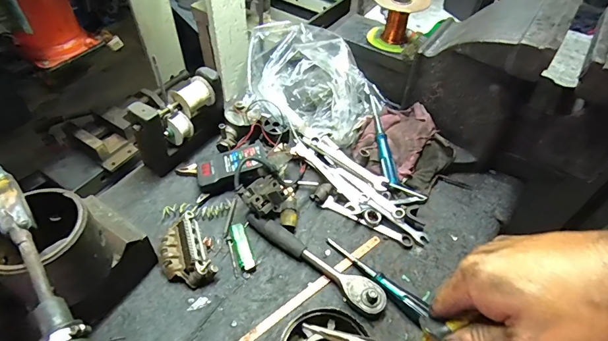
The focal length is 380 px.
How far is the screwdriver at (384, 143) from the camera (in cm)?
68.7
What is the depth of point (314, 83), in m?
0.668
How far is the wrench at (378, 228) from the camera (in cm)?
62.4
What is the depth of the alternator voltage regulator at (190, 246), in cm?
55.7
